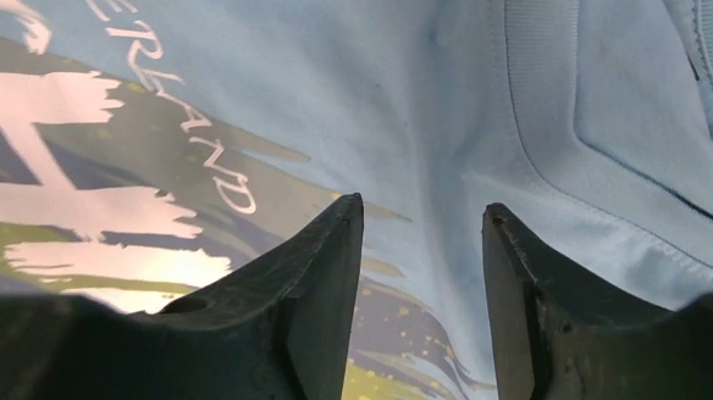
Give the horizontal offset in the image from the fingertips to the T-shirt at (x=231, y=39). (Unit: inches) 2.3 inches to the left
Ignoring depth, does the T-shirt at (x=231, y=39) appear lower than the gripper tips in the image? No
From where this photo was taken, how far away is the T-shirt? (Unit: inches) Approx. 6.3 inches
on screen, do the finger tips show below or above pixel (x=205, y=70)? Below
